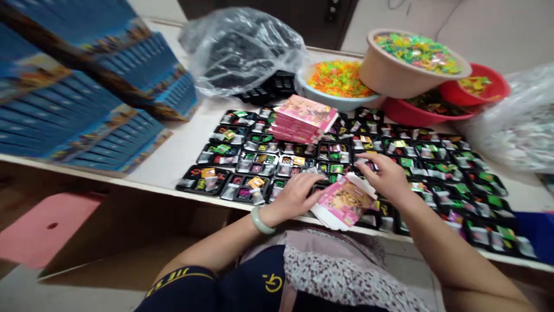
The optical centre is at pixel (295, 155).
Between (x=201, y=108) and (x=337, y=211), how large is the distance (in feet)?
2.14

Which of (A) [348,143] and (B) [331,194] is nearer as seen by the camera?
(B) [331,194]

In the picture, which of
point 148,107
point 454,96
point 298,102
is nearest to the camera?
point 298,102

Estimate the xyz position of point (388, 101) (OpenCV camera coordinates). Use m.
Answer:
(0.371, -0.284, 0.551)

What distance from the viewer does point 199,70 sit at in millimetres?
466

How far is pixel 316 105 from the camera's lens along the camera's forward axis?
36.8cm

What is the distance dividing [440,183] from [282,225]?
52.7 cm

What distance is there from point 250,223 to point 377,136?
0.54 m

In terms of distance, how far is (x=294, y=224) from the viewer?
1.165ft

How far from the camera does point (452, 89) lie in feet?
1.53

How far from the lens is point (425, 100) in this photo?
0.53 metres

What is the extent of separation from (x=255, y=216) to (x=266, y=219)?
0.082 ft

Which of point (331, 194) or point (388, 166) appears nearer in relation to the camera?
point (388, 166)

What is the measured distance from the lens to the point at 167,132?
1.468ft

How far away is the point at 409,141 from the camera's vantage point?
51.5 cm

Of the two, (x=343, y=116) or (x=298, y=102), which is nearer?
(x=298, y=102)

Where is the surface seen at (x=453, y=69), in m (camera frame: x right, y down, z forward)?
(0.464, -0.332, 0.404)

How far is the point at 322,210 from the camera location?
34.3cm

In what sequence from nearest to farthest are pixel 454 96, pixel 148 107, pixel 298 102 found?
pixel 298 102 → pixel 148 107 → pixel 454 96

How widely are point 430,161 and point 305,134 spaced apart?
0.47 metres

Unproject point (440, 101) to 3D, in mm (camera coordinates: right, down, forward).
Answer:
(537, -261, 508)

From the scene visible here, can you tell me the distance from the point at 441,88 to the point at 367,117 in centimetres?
25.8

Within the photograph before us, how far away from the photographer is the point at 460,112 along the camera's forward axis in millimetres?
498
